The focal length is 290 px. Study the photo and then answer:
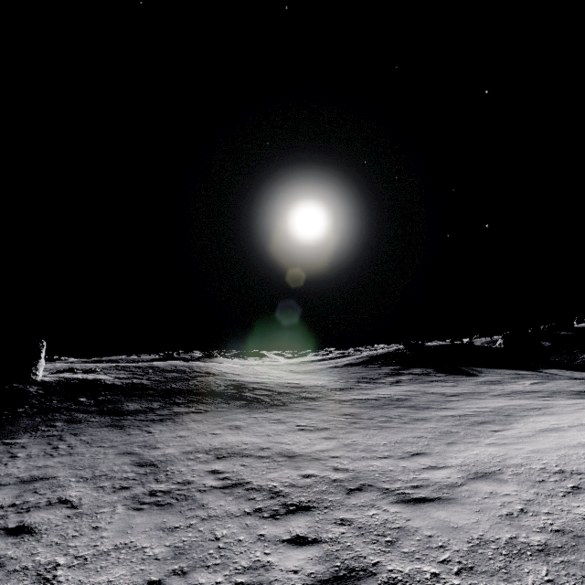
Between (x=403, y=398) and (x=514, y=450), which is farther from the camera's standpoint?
(x=403, y=398)

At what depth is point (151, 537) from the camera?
5.37 m

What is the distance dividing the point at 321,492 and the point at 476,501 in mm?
3062

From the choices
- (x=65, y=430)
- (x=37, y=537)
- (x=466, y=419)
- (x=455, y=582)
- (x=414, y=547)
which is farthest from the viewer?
(x=65, y=430)

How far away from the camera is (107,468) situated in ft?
29.1

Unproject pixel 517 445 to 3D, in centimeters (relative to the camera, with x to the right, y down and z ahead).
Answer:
(594, 404, 771)

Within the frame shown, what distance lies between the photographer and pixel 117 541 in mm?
5309

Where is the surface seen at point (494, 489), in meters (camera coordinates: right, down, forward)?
(3.87, 3.77, 5.59)

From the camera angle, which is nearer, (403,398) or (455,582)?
(455,582)

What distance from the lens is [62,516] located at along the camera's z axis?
6.33 metres

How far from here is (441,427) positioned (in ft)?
34.5

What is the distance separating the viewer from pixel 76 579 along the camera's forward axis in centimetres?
444

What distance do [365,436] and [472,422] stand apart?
13.2 feet

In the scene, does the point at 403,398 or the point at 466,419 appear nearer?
the point at 466,419

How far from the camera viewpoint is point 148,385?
21.6m

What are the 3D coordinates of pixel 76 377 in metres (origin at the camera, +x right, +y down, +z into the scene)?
(-16.76, 6.55, 22.67)

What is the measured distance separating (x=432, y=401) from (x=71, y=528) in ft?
49.3

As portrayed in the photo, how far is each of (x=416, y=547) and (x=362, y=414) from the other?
9.37m

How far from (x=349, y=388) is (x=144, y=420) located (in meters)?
12.8

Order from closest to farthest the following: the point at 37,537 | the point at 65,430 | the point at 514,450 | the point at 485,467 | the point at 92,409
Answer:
the point at 37,537, the point at 485,467, the point at 514,450, the point at 65,430, the point at 92,409

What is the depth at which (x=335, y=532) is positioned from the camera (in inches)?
199

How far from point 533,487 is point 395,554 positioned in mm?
3157

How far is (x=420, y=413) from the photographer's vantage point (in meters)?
13.0
